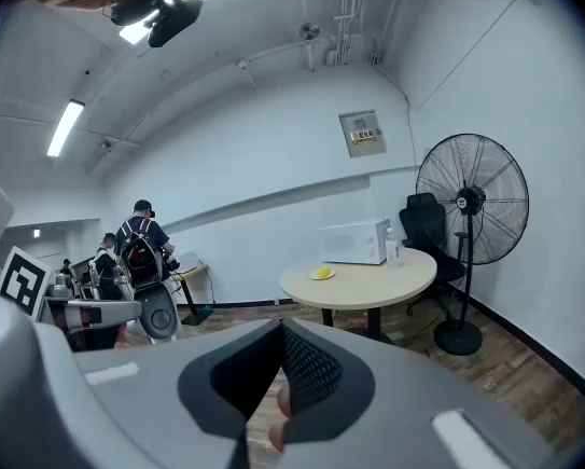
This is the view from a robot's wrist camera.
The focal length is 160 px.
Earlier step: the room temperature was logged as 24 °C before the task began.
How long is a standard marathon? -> A standard marathon is about 42.2 kilometres long.
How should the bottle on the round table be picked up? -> Upright, with a gentle side grip.
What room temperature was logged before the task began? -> The logged room temperature was 24 °C.
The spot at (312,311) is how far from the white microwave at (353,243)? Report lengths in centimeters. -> 125
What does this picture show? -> A wide-angle view from behind a gripper shows a white-walled room with a round table, a black chair, a standing fan and people working on the left.
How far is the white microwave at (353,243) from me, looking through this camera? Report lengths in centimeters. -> 101
